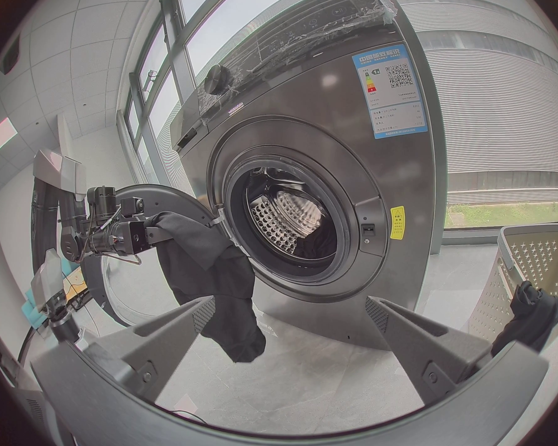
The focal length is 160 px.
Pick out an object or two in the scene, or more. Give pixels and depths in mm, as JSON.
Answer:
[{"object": "steel drum", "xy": [286, 212], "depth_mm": 640}]

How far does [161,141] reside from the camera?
1826 millimetres

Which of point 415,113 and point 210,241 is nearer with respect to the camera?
point 415,113

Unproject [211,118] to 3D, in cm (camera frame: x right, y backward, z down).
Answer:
(-14.2, -28.4, -21.6)

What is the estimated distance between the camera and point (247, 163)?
1.013ft

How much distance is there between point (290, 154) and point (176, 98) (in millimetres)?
1920

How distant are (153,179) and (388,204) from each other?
11.704ft

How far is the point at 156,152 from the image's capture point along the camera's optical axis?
78.83 inches

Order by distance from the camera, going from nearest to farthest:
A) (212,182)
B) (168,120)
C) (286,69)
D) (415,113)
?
1. (415,113)
2. (286,69)
3. (212,182)
4. (168,120)

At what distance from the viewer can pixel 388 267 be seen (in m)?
0.242

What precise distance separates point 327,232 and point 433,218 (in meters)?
0.335

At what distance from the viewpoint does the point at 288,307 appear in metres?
0.516

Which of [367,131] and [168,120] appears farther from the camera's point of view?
[168,120]

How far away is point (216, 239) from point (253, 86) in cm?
25.3

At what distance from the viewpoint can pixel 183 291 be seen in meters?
0.253

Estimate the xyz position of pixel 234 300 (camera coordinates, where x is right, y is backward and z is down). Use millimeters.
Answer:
(-82, -279, 144)

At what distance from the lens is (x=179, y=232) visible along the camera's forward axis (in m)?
0.231

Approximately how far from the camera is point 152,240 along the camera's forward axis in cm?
22.3
